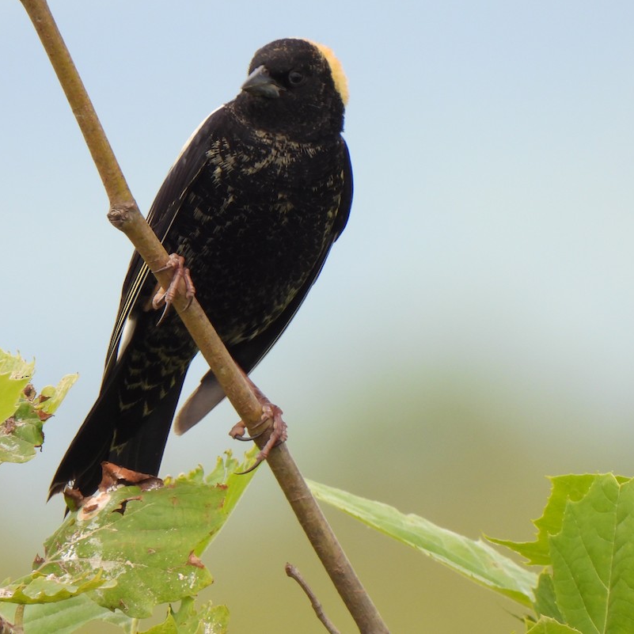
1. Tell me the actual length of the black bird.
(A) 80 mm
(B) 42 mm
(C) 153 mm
C
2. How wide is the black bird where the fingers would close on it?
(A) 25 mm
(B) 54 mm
B
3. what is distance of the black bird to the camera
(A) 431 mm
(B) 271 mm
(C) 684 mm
A
